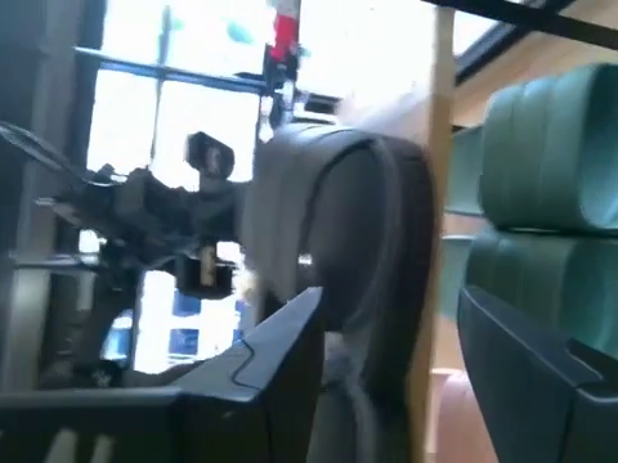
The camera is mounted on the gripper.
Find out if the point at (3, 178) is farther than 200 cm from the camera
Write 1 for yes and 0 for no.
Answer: 1
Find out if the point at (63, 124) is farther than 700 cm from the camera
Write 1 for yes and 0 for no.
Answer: 0
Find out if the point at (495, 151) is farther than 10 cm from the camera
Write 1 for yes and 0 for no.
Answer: 1
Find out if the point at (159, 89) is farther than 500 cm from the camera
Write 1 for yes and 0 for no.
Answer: 0
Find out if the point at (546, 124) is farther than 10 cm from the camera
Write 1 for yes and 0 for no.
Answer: 1
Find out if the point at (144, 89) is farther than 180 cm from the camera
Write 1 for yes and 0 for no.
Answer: 1
